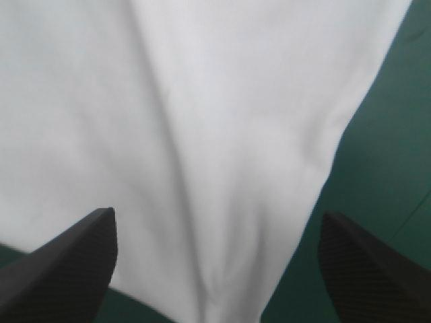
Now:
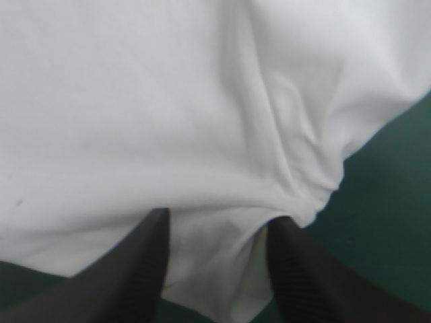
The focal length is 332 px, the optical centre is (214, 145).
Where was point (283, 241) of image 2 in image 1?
on the gripper
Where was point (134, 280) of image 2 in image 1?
on the gripper
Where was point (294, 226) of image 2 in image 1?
on the gripper
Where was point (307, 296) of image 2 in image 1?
on the gripper
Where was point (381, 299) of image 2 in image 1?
on the gripper
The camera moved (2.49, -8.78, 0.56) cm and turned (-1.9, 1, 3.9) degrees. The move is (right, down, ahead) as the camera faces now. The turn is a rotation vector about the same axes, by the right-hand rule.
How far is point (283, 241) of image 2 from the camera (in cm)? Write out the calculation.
Same point in image 1: it moves with the camera, so can't triangulate
Depth: about 10.0 cm
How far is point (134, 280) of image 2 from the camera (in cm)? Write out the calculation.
Same point in image 1: it moves with the camera, so can't triangulate
Depth: about 7.9 cm
